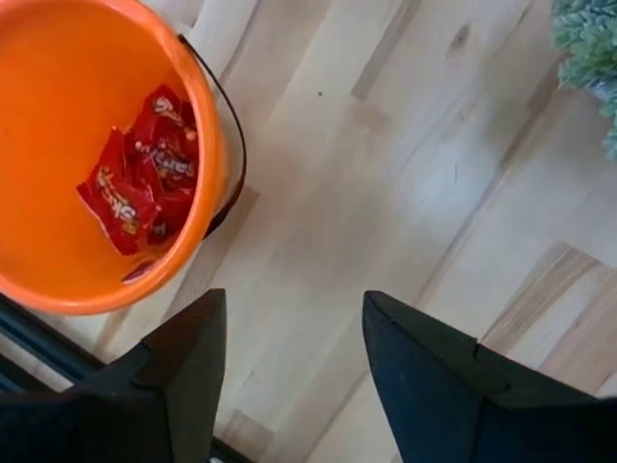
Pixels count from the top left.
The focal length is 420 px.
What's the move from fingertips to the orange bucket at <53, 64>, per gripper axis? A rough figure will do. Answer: left 13 cm, up 7 cm and forward 17 cm
